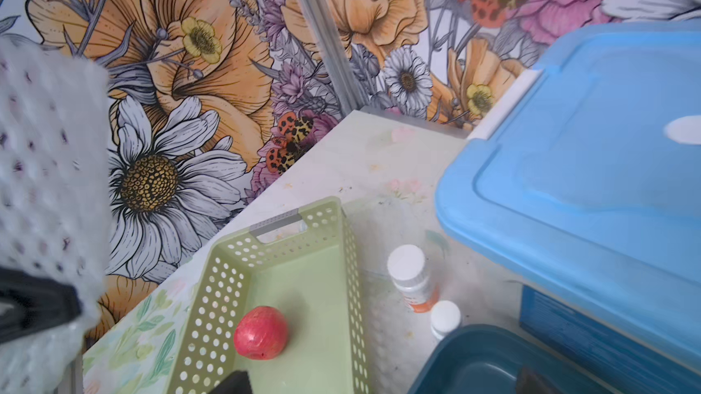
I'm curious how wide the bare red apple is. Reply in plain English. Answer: It's about 6.2 centimetres across.
